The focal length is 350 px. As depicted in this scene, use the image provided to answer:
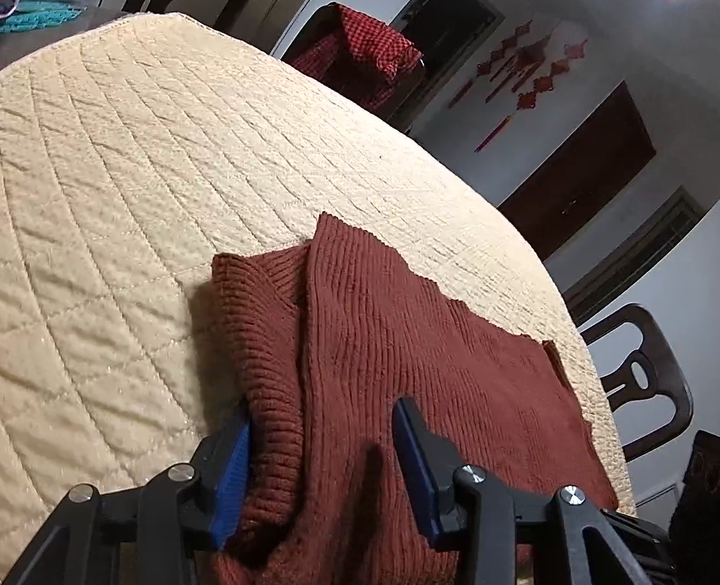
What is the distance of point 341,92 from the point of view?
3.084 ft

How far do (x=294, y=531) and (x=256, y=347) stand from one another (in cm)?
6.3

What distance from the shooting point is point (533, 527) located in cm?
6.2

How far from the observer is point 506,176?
2.358 meters

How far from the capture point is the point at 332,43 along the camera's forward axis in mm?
848

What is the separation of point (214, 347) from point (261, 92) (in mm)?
337

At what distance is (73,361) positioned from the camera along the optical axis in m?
0.087

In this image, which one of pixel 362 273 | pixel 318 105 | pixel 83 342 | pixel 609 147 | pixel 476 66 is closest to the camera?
pixel 83 342

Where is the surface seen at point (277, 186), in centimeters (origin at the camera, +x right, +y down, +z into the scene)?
(-5.6, -7.4, 23.2)

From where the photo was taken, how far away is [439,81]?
3.100 meters

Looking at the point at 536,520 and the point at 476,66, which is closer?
the point at 536,520

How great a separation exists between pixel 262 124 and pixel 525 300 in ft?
1.267

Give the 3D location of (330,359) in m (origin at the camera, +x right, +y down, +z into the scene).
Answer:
(-0.012, 0.026, 0.138)

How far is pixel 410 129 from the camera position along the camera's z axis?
3.371 m

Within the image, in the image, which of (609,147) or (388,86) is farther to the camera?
(609,147)

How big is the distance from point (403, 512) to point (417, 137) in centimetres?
365.3

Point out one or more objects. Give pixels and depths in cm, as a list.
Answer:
- rust-red ribbed sweater (388,354): 15.9 cm

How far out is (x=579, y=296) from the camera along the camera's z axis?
8.699 feet
